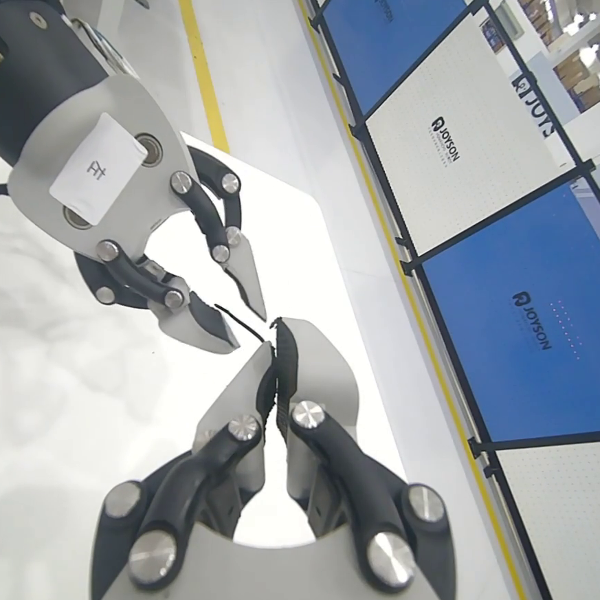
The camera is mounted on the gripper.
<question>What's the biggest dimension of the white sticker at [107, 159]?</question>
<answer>3.9cm</answer>
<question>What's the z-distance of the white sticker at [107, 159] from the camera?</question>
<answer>12.3cm</answer>
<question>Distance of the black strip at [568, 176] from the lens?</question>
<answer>176.8cm</answer>
